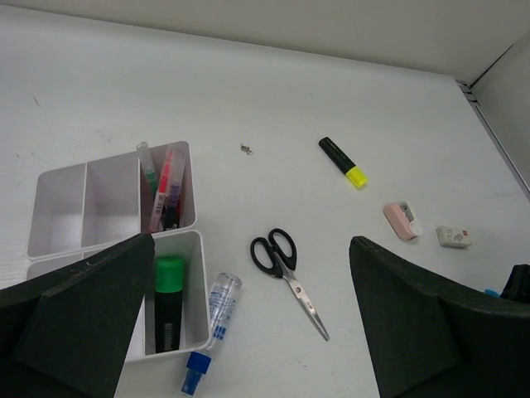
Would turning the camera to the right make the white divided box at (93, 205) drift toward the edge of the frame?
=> yes
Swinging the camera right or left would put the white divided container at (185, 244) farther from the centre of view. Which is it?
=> right
